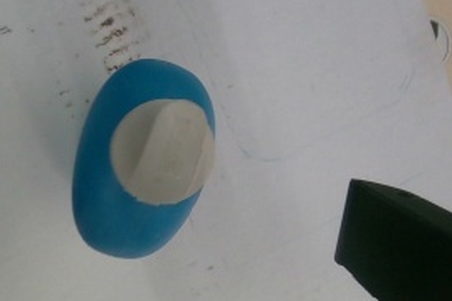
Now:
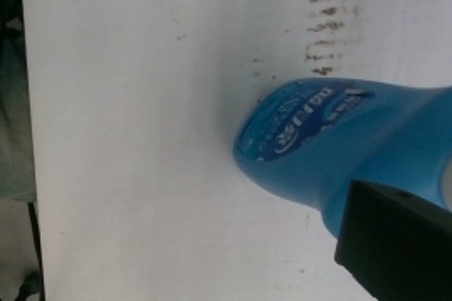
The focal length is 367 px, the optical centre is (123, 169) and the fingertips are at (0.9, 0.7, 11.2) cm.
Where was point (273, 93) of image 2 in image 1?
[90, 112]
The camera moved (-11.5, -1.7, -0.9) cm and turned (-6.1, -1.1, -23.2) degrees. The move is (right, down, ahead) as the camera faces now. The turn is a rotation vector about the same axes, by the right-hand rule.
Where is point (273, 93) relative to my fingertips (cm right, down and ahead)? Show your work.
Same point in image 1: (90, 112)
Lens distortion: small
With the camera's turn undone = (90, 112) rotated by (6.1, 1.1, 23.2) degrees = (130, 65)
Parallax in x = 130 - 273 = -143 px
Pixels from centre = 130 - 123 = 7 px
Depth = (focal length × move right - pixels from centre × move ahead) / parallax = (367 × (-11.5) - 7 × (-0.9)) / (-143) = (-4220.5 - (-6.3)) / (-143) = -4214.2 / (-143) = 29.5 cm
Right of the camera = (x - centre x) × depth / focal length = (273 - 123) × 29.5 / 367 = 12.1 cm
Down from the camera = (y - centre y) × depth / focal length = (93 - 169) × 29.5 / 367 = -6.1 cm
From the fingertips = (right, down, depth) - fingertips = (12.1, -6.1, 29.5) - (0.9, 0.7, 11.2) = (11.2, -6.8, 18.3) cm
If I closed now, would that point be between the fingertips? no
